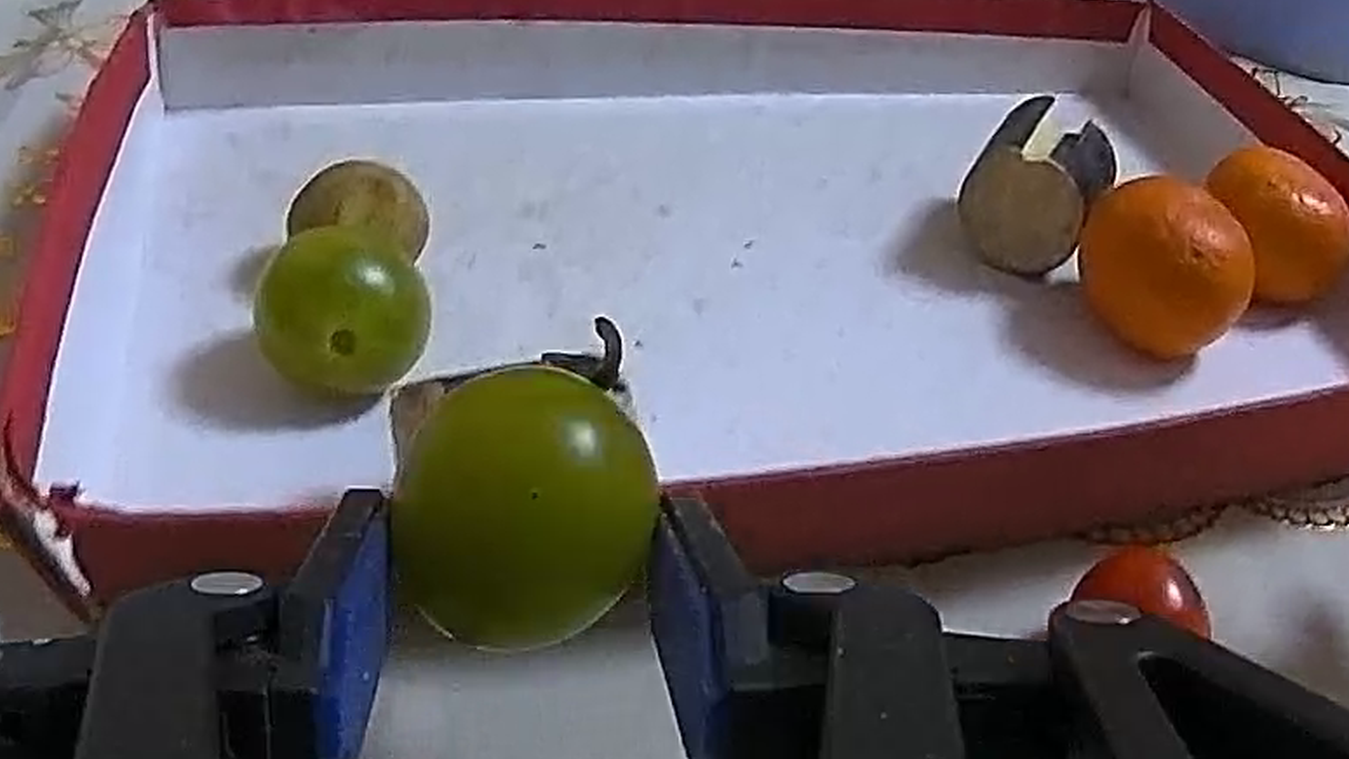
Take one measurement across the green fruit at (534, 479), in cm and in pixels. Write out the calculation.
Physical span: about 3.3 cm
Opposite edges: (479, 646), (570, 374)
Span in pixels = sqrt((570 - 479)^2 + (646 - 374)^2) = 287 px
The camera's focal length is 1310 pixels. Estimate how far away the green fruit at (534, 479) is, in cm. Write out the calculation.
Distance from the camera = focal length * physical span / span in pixels = 1310 * 3.3 / 287 = 15.1 cm
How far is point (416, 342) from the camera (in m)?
0.252
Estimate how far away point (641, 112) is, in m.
0.367
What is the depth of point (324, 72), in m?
0.355
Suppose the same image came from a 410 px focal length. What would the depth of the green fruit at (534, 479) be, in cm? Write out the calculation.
Distance from the camera = focal length * physical span / span in pixels = 410 * 3.3 / 287 = 4.7 cm
